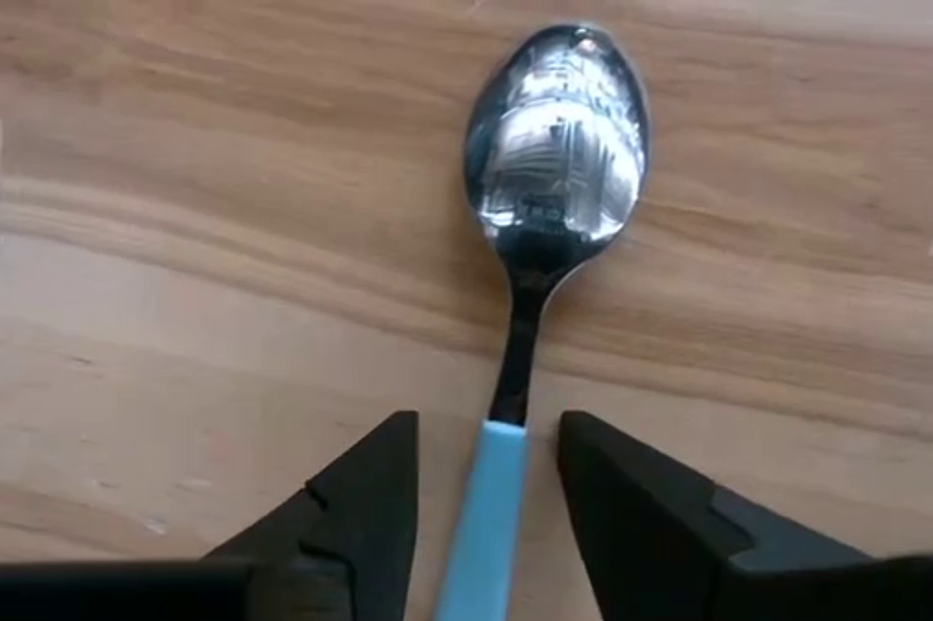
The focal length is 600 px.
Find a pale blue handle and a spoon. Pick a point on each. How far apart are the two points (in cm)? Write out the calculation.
Pale blue handle: at (476, 586), depth: about 10.9 cm
Spoon: at (557, 137), depth: about 9.5 cm
Difference across the image: about 7.8 cm
Depth difference = 10.9 - 9.5 = 1.4 cm
Distance = sqrt(difference across the image^2 + depth difference^2) = sqrt(7.8^2 + 1.4^2) = 7.9 cm
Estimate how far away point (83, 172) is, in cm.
11.2
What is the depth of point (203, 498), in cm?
11.9
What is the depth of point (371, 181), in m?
0.11
